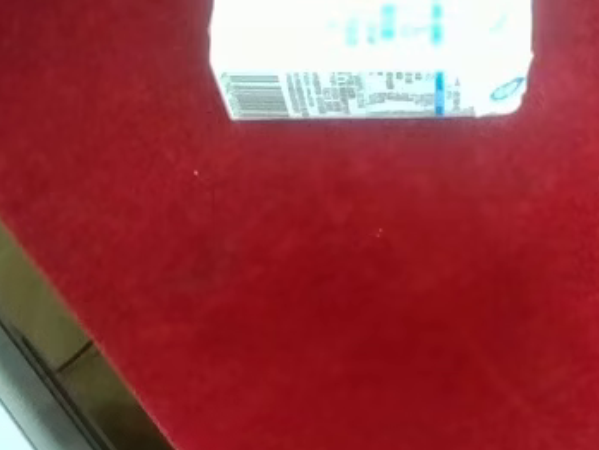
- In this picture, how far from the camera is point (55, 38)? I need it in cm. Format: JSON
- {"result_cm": 40.5}
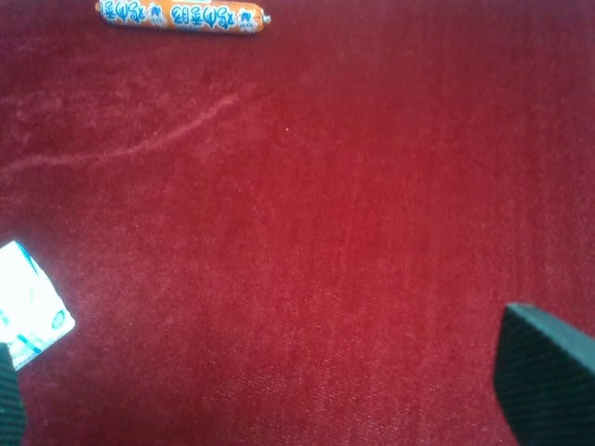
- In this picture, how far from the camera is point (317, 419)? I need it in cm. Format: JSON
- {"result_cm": 34.9}
